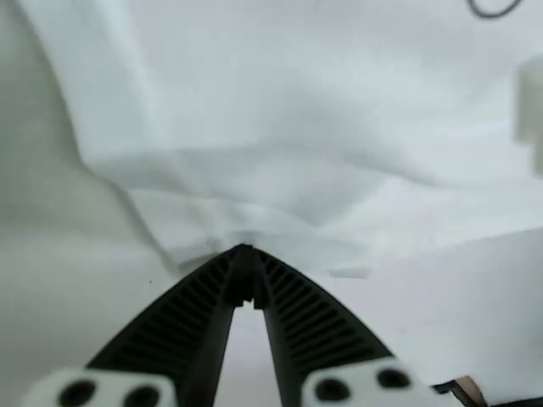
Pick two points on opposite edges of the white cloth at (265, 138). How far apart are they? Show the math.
Actual size: about 12.3 cm
Endpoints: (77, 138), (513, 138)
Size in the image = 513 - 77 = 436 px
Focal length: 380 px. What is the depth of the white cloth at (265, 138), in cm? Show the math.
Distance = focal length * actual size / size in the image = 380 * 12.3 / 436 = 10.7 cm
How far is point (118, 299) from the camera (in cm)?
13.9
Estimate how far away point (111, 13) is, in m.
0.083
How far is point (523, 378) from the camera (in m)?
0.219
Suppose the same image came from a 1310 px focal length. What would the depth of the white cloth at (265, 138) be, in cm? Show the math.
Distance = focal length * actual size / size in the image = 1310 * 12.3 / 436 = 37.0 cm
